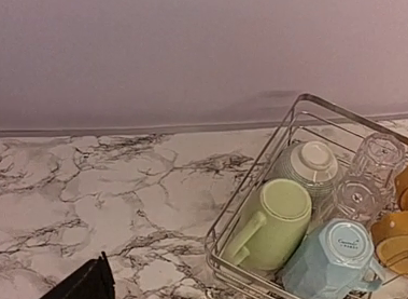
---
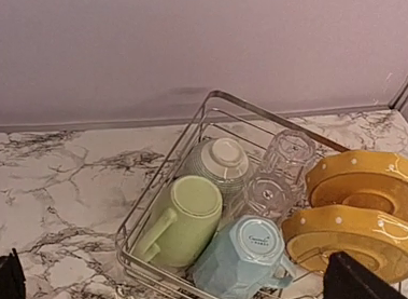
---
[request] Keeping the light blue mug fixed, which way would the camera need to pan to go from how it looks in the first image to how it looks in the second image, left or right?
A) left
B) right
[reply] B
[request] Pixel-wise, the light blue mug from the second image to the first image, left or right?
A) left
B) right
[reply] B
